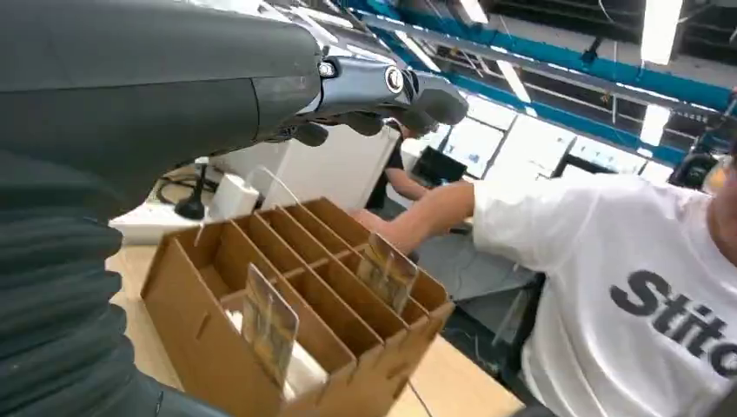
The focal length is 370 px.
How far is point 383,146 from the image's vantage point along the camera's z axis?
0.636m

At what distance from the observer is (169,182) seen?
24.99 inches
